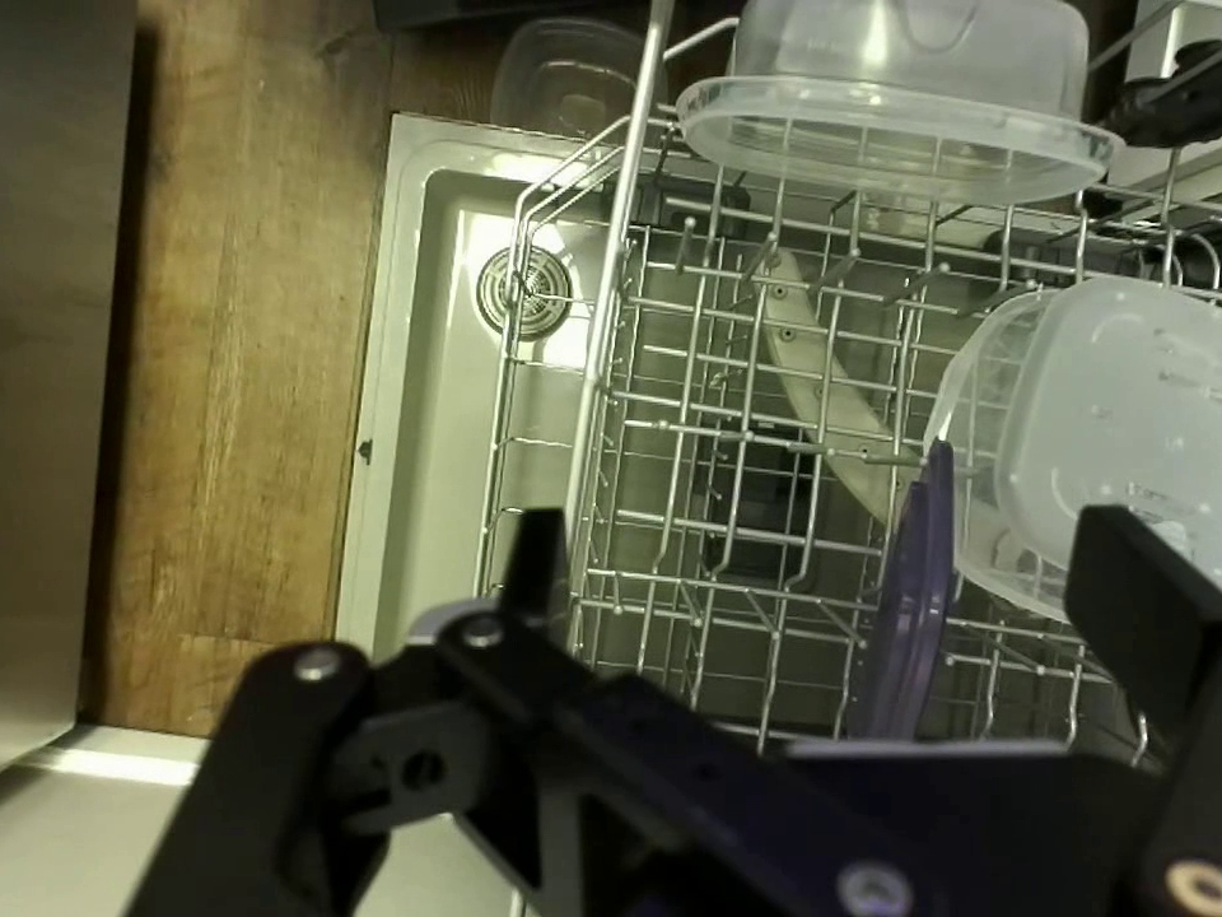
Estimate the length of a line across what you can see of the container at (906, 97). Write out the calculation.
Physical span ≈ 14.7 cm
Edges: (679, 101), (1080, 101)
Apparent span = 1080 − 679 = 401 px
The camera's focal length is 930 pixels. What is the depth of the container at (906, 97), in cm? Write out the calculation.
Depth = focal length × physical span ÷ apparent span = 930 × 14.7 ÷ 401 = 34.1 cm
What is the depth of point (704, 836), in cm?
7.7
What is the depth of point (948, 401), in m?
0.427
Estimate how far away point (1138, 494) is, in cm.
39.6
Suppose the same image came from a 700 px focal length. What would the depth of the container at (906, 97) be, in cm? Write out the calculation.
Depth = focal length × physical span ÷ apparent span = 700 × 14.7 ÷ 401 = 25.7 cm
